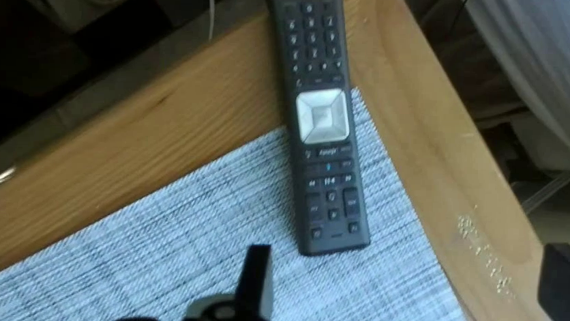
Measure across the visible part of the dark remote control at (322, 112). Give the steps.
Real size ≈ 4.4 cm
Opposite edges: (287, 117), (351, 109)
Apparent size = √((351 - 287)² + (117 - 109)²) = 64 px
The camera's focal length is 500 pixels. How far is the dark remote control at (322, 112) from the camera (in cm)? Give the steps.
Depth = focal length · real size / apparent size = 500 · 4.4 / 64 = 34.4 cm
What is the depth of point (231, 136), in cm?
35.3
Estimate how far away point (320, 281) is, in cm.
37.8
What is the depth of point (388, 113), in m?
0.377
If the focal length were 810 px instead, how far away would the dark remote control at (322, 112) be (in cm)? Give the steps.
Depth = focal length · real size / apparent size = 810 · 4.4 / 64 = 55.7 cm
